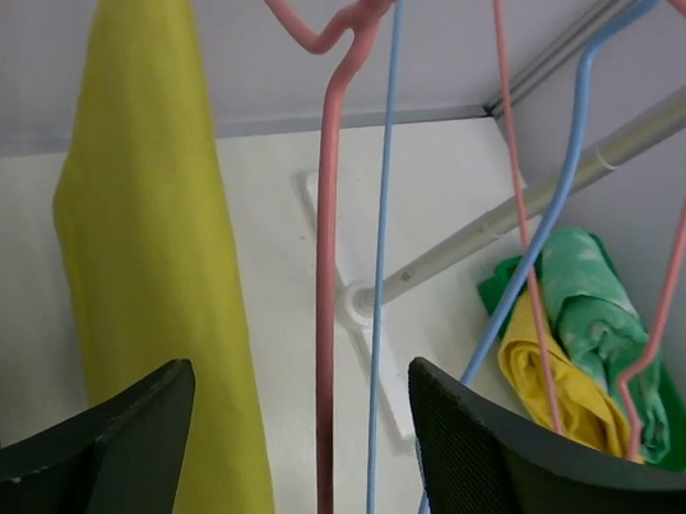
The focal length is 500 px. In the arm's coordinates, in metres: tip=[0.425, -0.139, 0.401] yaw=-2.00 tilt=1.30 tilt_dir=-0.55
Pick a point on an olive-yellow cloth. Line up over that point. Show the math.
Olive-yellow cloth: pixel (143, 228)
Going straight down, the gripper lands at: (248, 402)
Offset right in the image: about -0.045 m
Offset up in the image: about 0.070 m
Image right, in the arm's axes = (cos(yaw), sin(yaw)) = (cos(-2.00), sin(-2.00)) = (-0.416, -0.909)
Image up, in the arm's axes = (-sin(yaw), cos(yaw)) = (0.909, -0.416)
Move = offset right * image right + offset up * image up = -0.045 * (-0.416, -0.909) + 0.070 * (0.909, -0.416) = (0.082, 0.012) m
Target = tip + move = (0.425, -0.139) + (0.082, 0.012) = (0.507, -0.127) m
Distance to move = sqrt(0.082^2 + 0.012^2) = 0.083 m
Lined up before the move (within 0.02 m)? 0.083 >= 0.02, so no
